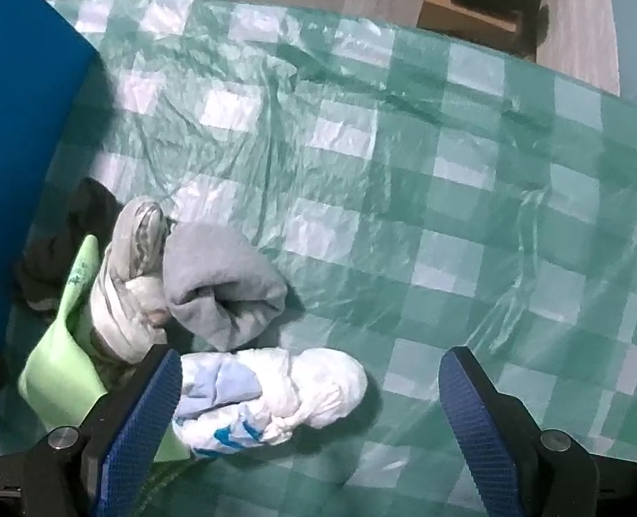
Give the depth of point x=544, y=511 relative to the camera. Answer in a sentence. The camera sees point x=544, y=511 at a depth of 5.5 centimeters.
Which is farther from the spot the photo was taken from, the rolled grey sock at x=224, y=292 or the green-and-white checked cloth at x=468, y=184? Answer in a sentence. Between the rolled grey sock at x=224, y=292 and the green-and-white checked cloth at x=468, y=184, the one lying at greater depth is the green-and-white checked cloth.
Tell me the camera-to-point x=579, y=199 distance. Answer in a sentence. The z-distance from the camera to point x=579, y=199 is 20.8 centimeters.
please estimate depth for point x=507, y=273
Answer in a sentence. Point x=507, y=273 appears at a camera distance of 21.0 centimeters.
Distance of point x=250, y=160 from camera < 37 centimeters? Yep.
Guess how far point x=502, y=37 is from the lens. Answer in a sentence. Seen from the camera, point x=502, y=37 lies at a depth of 83.8 centimeters.
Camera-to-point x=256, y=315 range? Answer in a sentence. The distance from the camera to point x=256, y=315 is 20.3 centimeters.
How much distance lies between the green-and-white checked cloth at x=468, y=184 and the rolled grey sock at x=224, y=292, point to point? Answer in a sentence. distance from the green-and-white checked cloth at x=468, y=184 to the rolled grey sock at x=224, y=292 is roughly 13.5 centimeters
